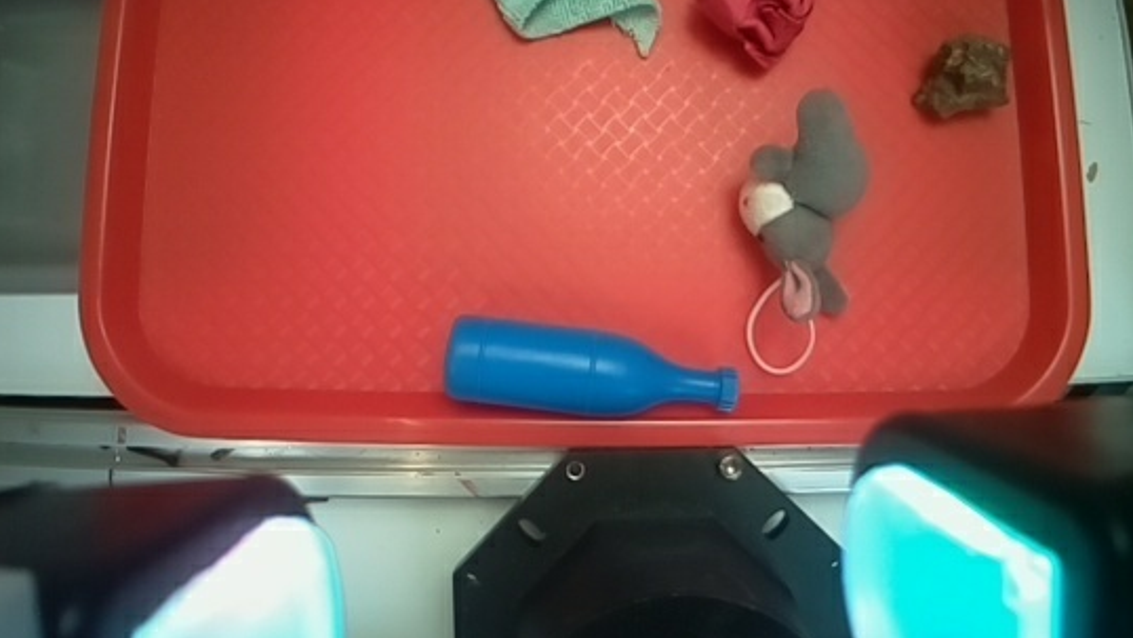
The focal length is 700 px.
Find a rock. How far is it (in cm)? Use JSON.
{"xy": [963, 76], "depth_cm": 28.3}
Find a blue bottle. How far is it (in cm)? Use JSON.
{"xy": [590, 369], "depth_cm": 26.4}
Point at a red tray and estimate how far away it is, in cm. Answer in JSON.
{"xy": [293, 251], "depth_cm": 29.1}
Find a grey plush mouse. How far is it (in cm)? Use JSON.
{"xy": [807, 194], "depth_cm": 27.0}
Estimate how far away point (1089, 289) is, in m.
0.281
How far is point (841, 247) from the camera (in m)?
0.295
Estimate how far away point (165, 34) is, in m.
0.300
